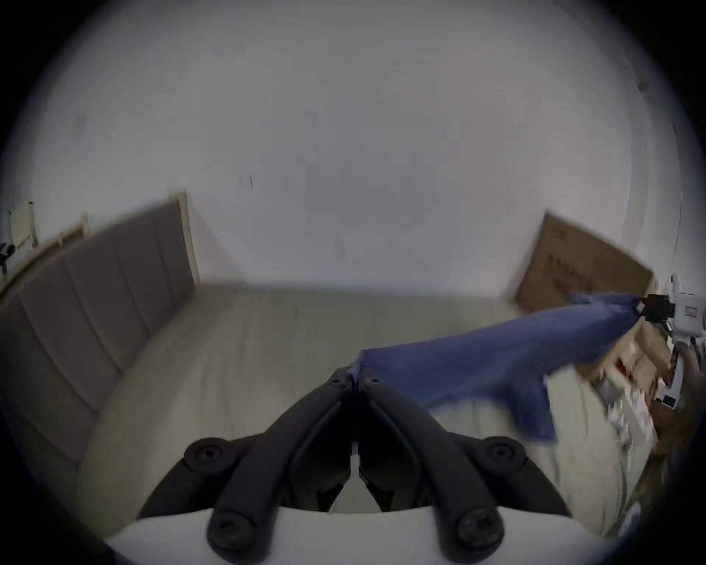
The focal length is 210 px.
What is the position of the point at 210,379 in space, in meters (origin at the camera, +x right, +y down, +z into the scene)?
(-0.322, 0.218, 0.369)

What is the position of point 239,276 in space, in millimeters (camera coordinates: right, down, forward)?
(-450, -26, 747)

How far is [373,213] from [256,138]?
466 mm

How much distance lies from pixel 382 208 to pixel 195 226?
0.70 m

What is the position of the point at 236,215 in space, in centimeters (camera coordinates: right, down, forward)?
(-40.9, -23.7, 63.4)

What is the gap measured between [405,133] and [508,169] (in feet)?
1.44

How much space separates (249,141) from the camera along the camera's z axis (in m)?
0.52

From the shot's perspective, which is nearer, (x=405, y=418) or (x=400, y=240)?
(x=405, y=418)

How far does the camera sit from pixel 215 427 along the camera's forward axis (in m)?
0.28

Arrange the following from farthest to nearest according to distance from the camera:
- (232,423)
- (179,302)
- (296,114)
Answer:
(179,302), (296,114), (232,423)

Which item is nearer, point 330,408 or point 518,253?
point 330,408

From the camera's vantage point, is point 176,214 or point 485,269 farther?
point 485,269

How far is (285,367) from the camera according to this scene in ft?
1.47

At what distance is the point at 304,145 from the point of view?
545mm

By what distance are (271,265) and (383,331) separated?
1.520 ft

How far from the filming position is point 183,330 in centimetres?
47.9

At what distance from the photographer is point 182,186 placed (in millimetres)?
551

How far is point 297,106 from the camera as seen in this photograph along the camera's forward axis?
47.9cm

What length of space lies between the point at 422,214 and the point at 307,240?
15.99 inches

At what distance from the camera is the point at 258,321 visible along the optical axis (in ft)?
1.88

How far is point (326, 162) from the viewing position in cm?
57.6

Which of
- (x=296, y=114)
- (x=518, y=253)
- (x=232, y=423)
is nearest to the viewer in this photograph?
(x=232, y=423)

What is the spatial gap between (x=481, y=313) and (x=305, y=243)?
0.74m
